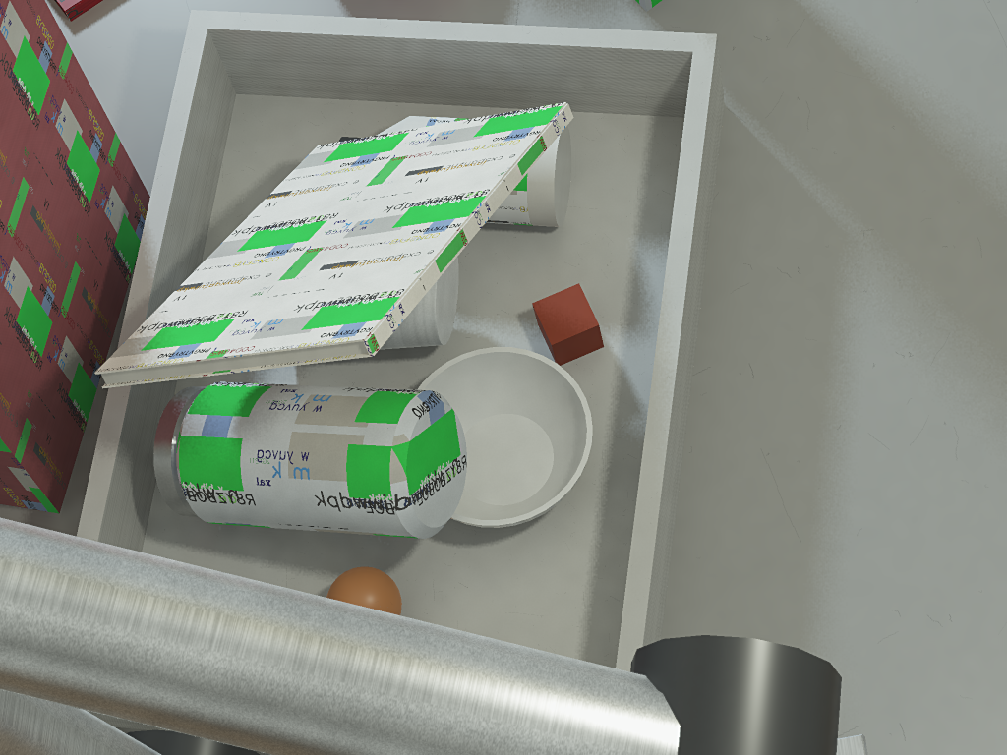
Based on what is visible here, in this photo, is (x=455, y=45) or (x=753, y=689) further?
(x=455, y=45)

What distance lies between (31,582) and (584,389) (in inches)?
24.21

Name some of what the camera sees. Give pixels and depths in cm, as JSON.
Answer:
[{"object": "book", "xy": [338, 250], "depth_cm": 128.2}, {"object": "jar", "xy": [312, 458], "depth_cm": 130.2}]

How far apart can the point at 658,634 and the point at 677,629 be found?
19mm

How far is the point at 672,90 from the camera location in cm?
144.9

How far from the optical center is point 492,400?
1.406m

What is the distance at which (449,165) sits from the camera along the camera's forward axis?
133.0 cm

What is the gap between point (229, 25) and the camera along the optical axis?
1.456 m

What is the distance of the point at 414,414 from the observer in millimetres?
1293

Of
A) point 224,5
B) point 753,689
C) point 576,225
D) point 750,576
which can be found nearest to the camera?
point 753,689

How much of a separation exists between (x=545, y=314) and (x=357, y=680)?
0.587 metres

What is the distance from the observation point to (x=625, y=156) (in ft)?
4.818

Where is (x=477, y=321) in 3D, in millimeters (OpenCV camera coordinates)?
(-15, -31, 1437)

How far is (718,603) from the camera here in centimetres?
135.3

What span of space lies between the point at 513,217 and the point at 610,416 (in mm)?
124

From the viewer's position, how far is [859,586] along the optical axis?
1.346m

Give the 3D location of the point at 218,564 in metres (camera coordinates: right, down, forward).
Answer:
(-0.154, 0.102, 1.397)

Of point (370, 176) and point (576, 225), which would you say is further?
point (576, 225)
